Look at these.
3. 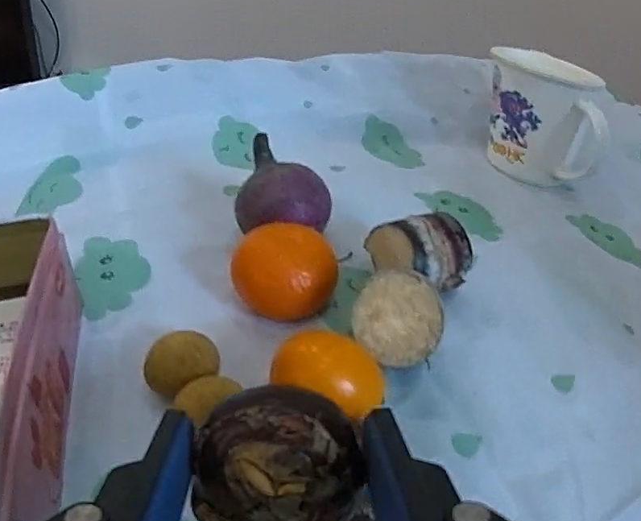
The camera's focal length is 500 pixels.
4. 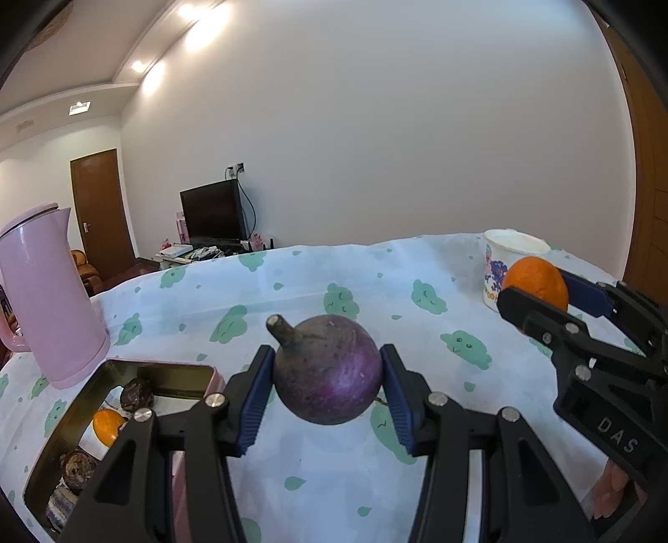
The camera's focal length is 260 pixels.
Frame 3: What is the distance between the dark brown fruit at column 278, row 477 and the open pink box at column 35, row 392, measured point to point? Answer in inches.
approximately 3.6 inches
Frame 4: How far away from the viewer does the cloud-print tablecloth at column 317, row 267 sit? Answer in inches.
approximately 14.1 inches
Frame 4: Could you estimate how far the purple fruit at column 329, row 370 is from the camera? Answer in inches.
approximately 3.5 inches
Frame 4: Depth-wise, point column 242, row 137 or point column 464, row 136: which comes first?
point column 464, row 136
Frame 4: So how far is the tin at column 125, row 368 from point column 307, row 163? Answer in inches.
approximately 55.7 inches
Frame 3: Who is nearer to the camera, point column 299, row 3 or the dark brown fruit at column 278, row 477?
the dark brown fruit at column 278, row 477
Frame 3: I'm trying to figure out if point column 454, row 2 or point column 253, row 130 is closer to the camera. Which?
point column 253, row 130
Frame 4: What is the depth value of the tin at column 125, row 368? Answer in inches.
approximately 7.3 inches
